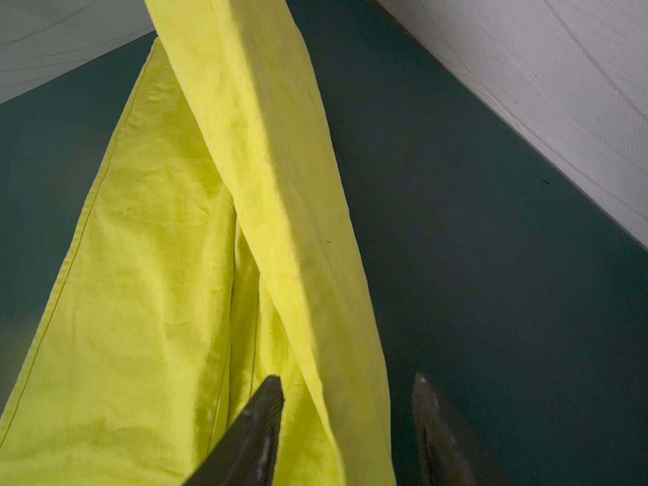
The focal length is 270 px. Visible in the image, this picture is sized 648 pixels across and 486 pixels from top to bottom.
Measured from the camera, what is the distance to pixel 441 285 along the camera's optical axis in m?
0.236

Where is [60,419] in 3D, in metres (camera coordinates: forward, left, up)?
(0.246, 0.225, -0.141)

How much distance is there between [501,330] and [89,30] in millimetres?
733

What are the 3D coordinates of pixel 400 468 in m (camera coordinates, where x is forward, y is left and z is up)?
(0.191, -0.055, -0.148)

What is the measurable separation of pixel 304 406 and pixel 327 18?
20.06 inches

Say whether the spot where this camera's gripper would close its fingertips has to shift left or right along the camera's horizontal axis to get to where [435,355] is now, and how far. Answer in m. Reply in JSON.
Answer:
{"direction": "right", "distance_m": 0.080}

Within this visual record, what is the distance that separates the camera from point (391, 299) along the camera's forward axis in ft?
0.784

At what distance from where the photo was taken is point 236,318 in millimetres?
255

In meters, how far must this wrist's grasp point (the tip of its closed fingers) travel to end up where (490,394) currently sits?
0.164

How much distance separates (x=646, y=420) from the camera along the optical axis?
6.89 inches

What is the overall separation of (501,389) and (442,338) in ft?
0.166

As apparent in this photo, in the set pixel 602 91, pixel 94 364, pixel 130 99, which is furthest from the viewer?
pixel 130 99

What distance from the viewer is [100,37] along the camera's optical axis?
19.54 inches

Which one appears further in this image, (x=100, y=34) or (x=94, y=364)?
(x=100, y=34)

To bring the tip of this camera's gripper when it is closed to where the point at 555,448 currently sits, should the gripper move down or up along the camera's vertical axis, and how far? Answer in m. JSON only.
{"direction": "down", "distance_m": 0.080}

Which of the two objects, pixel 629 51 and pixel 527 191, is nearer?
pixel 629 51

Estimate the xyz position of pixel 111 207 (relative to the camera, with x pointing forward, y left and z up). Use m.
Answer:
(0.337, 0.253, 0.040)

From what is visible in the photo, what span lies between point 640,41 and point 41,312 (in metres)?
0.570

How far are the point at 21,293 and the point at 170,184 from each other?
18.9cm

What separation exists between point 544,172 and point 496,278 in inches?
4.81

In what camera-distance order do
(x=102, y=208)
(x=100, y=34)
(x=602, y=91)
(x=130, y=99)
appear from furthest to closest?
(x=100, y=34)
(x=130, y=99)
(x=102, y=208)
(x=602, y=91)

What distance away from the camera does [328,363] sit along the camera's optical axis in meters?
0.124

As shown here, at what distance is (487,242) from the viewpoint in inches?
9.61

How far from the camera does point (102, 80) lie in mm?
470

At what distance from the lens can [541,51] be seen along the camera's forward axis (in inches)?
9.83

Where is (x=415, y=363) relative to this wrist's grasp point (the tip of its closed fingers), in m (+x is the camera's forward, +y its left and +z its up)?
(0.121, -0.064, -0.040)
